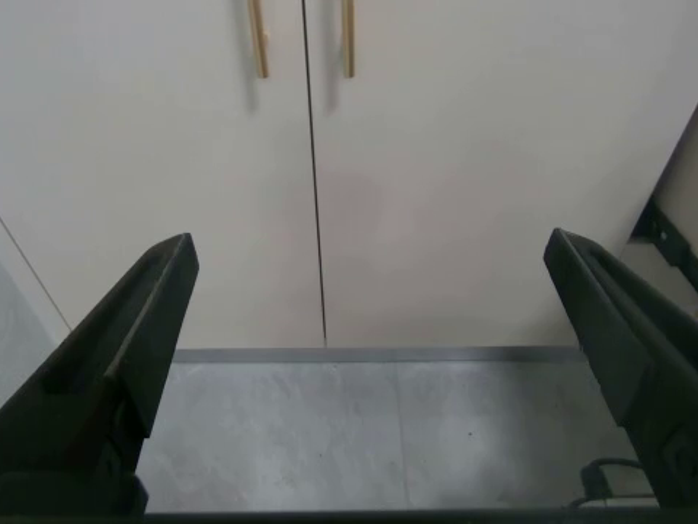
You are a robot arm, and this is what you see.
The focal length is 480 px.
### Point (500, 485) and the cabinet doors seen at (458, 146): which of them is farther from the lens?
Point (500, 485).

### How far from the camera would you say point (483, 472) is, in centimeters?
73 centimeters.

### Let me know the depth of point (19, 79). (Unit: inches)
18 inches.

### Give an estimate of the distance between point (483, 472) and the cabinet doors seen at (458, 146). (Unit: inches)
19 inches.

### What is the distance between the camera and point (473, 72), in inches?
19 inches.

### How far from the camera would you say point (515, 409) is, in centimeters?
80 centimeters.

